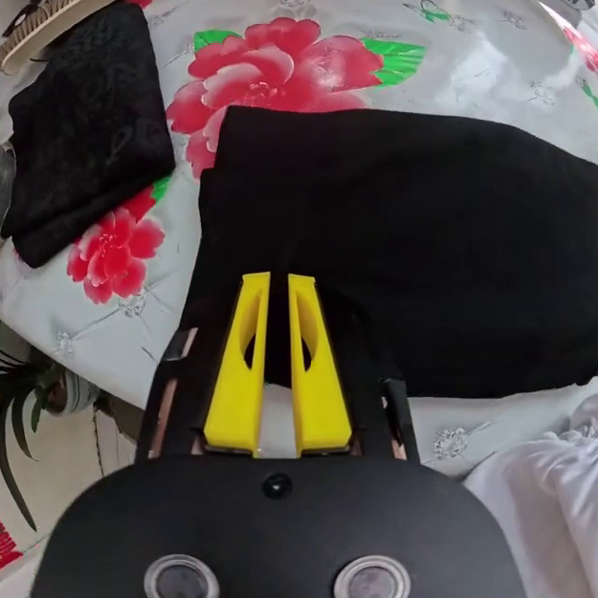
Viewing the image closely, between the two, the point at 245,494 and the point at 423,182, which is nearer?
the point at 245,494

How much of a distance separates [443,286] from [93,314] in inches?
11.96

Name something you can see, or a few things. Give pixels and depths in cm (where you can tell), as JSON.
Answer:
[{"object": "bed", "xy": [491, 30]}, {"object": "dark folded cloth", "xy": [83, 124], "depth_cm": 17.8}]

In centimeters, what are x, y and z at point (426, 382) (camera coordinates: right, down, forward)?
(9.0, 6.0, 17.5)

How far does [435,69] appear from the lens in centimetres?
17.6

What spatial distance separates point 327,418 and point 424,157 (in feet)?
0.602

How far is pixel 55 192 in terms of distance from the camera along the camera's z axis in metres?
0.194

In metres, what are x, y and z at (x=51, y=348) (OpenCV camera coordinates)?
(-0.286, 0.065, 0.228)

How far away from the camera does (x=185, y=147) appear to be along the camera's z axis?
20.4cm

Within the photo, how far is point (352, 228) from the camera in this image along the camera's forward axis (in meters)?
0.182

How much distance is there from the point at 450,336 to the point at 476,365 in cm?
3.3

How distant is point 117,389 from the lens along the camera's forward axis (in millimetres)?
226

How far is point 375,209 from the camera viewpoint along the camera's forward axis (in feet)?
0.578

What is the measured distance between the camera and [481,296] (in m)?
0.168

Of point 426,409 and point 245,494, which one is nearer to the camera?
point 245,494

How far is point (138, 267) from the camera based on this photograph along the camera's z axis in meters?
0.210

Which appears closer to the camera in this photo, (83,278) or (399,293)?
(399,293)

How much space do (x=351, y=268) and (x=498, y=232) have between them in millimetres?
115
